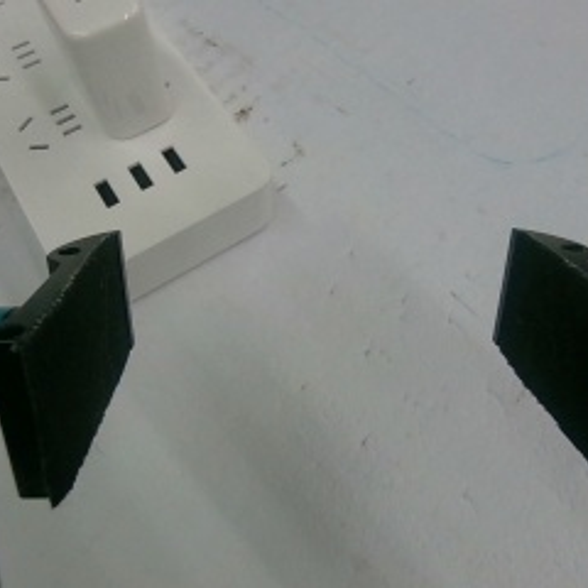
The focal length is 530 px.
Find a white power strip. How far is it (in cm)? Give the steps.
Pixel: (170, 187)
Opposite edges: (1, 162), (185, 64)
Size in the image = sqrt((185 - 1)^2 + (162 - 64)^2) = 208 px
Physical size ≈ 8.3 cm
Depth = focal length * physical size / size in the image = 530 * 8.3 / 208 = 21.1 cm
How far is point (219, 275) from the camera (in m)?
0.214
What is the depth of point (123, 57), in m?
0.180
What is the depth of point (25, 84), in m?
0.217
